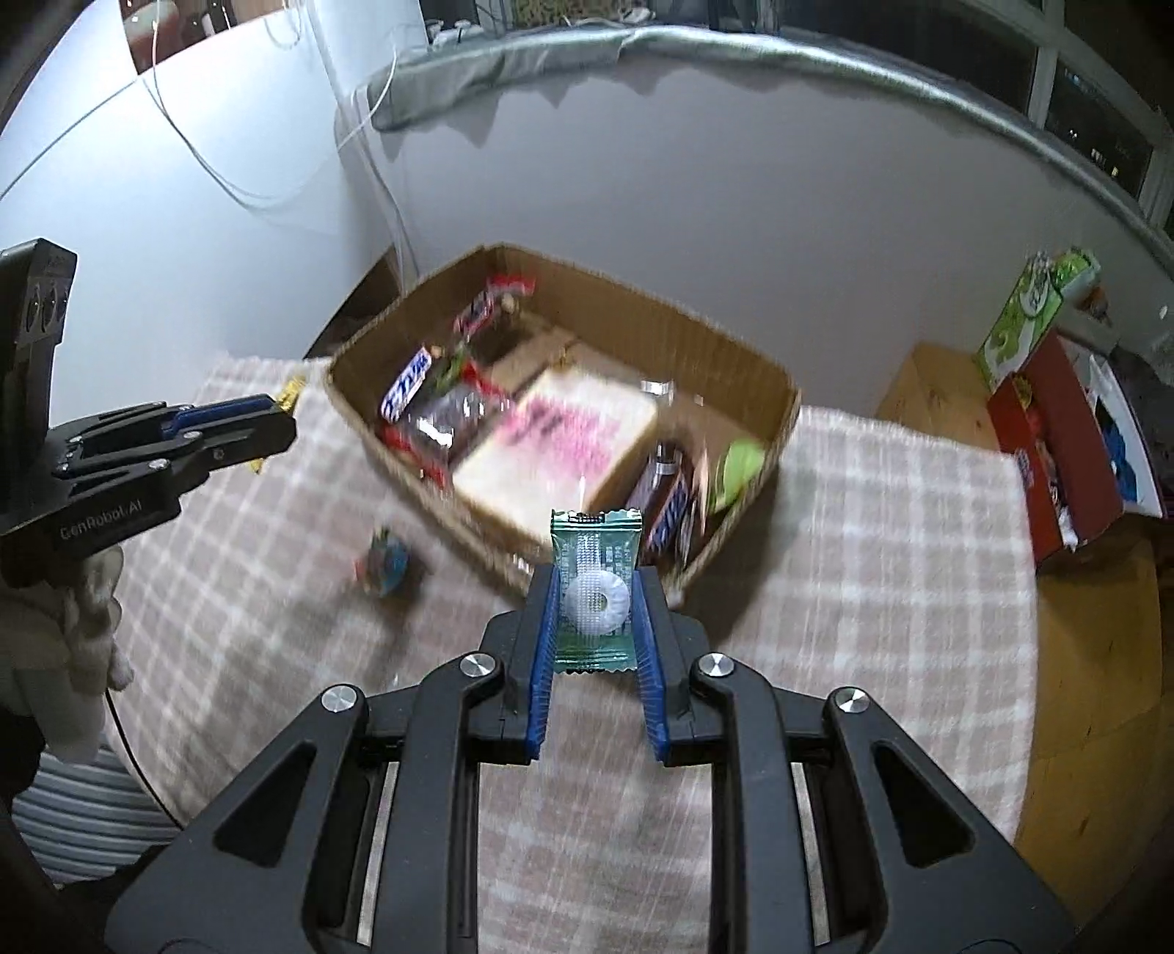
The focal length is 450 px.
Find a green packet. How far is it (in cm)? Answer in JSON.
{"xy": [596, 548], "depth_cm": 12.0}
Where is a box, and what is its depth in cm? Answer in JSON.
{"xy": [621, 332], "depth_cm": 29.4}
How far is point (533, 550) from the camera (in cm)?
21.5
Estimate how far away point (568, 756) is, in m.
0.19
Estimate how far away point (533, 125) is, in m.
0.50
